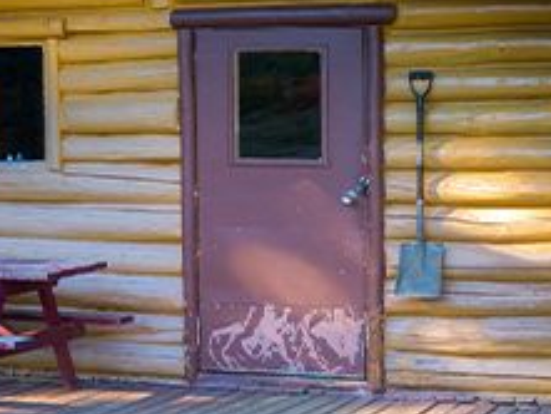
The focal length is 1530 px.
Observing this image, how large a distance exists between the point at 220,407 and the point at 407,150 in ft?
5.94

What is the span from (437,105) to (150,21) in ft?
6.05

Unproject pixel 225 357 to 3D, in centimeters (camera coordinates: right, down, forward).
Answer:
(-30, 91, 931)

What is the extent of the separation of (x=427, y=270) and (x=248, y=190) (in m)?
1.19

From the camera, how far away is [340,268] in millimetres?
9012

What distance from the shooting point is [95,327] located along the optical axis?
31.2 ft

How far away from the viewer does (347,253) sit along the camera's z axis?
354 inches

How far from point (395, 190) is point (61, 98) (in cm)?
222

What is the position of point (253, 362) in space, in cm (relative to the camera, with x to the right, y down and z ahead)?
(-14, 93, 926)

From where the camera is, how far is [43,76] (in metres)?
9.60

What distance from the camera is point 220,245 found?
30.3 feet

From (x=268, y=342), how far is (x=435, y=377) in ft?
3.34

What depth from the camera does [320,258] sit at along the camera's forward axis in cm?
905

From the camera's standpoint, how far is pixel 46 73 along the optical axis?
9.57 metres

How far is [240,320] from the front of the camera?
9245 mm

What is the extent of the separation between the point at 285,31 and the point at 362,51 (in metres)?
0.49

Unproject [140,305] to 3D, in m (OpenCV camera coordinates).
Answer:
(-0.83, 0.61, 9.42)

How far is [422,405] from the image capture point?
8736 mm
